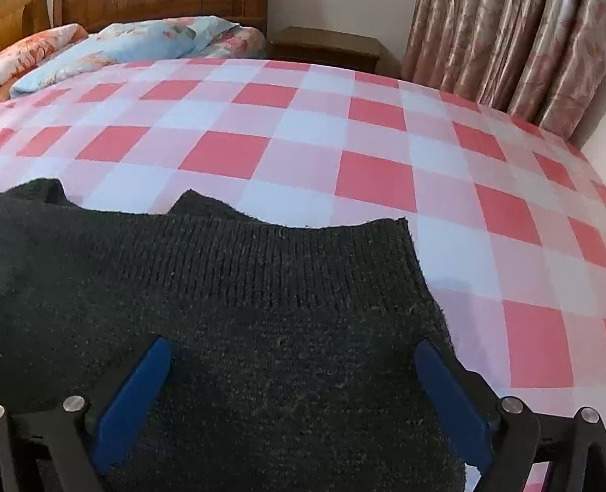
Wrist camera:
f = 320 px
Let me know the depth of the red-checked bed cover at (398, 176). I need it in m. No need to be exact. ~0.22 m
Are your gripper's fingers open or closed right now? They are open.
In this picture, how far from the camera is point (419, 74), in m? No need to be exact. ~0.99 m
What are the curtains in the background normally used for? They are normally used to cover a window, blocking light and giving privacy.
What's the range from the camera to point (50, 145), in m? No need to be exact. ~0.22 m
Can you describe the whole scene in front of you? A dark knitted garment lies on a bed with a red, pink and white checked cover, with two blue-padded gripper fingers above it. At the far end of the bed are patterned pillows and a wooden headboard. A small piece of brown wooden furniture and patterned curtains are in the background.
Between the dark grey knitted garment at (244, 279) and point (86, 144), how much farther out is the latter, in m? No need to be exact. ~0.08 m
